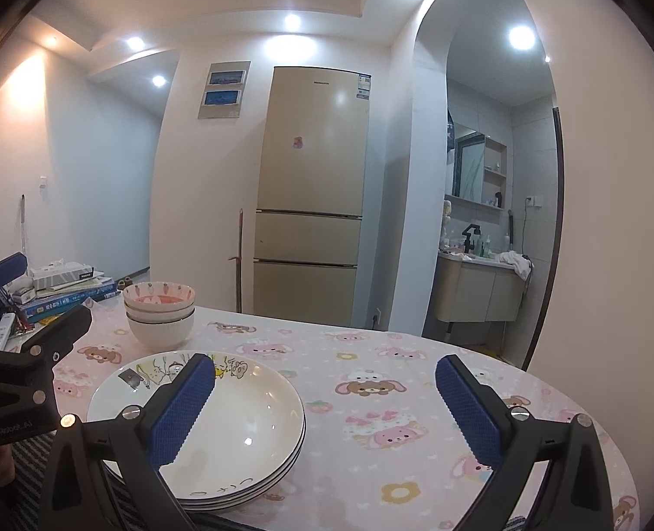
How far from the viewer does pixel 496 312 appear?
5.133ft

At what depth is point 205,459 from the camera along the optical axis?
16.8cm

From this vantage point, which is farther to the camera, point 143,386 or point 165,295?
point 165,295

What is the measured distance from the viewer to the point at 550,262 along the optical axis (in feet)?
4.687

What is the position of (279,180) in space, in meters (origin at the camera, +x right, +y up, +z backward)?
(-0.228, 0.409, -1.226)

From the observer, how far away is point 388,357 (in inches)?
16.69

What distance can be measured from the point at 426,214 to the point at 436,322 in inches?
37.25

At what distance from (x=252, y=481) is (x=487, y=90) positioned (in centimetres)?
267.7

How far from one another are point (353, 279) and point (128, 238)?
3.106 meters

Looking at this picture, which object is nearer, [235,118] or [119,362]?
[119,362]

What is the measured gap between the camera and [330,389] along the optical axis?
321mm

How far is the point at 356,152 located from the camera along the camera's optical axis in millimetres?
1231

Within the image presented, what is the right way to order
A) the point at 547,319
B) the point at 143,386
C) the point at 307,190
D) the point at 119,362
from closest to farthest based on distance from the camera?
1. the point at 143,386
2. the point at 119,362
3. the point at 547,319
4. the point at 307,190

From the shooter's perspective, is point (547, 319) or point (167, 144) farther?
point (167, 144)

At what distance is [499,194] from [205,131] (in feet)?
7.640

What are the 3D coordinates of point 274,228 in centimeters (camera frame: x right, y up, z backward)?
(-25.2, 17.8, -126.2)

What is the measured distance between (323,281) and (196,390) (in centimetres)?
123.8

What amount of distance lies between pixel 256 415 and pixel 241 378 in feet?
0.160

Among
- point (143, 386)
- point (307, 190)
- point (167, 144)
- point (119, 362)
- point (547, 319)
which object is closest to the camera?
point (143, 386)

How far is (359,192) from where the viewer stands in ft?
4.155

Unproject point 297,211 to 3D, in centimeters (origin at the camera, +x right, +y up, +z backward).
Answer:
(-14.3, 26.1, -125.6)

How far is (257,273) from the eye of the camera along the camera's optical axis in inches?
50.81

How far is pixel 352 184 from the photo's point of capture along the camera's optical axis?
1.256 m
